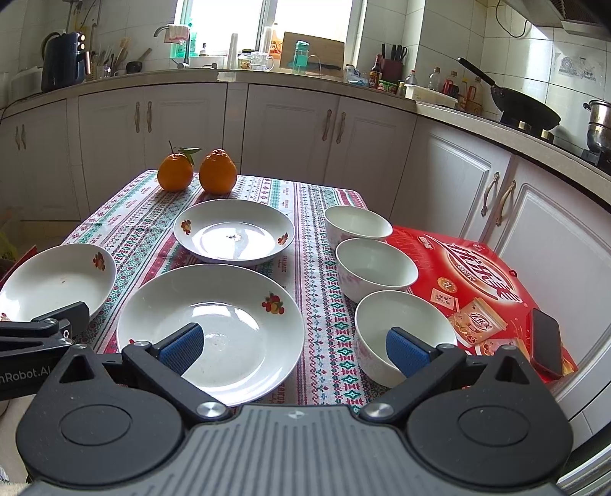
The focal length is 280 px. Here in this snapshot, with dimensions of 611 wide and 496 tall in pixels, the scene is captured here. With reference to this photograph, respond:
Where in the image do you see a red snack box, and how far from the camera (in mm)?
[477,290], 443 mm

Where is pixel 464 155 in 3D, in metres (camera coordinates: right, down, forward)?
(0.581, -0.369, 0.803)

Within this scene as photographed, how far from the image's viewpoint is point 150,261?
362mm

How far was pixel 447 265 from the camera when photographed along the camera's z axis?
0.492 meters

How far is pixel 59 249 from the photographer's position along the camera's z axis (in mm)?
301

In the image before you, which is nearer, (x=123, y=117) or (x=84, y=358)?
(x=84, y=358)

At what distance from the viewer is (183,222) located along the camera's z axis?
41.3 centimetres

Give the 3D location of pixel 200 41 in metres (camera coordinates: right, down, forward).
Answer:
(-0.566, -1.313, 1.243)

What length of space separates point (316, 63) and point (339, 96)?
0.460 m

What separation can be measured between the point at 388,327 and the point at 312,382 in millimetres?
104

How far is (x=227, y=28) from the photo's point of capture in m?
1.230

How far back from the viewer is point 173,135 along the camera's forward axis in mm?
1077

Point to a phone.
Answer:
(546,345)

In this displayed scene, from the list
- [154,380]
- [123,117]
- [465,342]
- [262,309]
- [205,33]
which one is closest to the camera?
[154,380]

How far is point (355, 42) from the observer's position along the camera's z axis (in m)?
1.328

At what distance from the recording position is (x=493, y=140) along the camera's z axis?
25.35 inches

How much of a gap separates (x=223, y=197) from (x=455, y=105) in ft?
4.023

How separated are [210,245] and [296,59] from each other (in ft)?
4.088

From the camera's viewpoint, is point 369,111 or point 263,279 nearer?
point 263,279
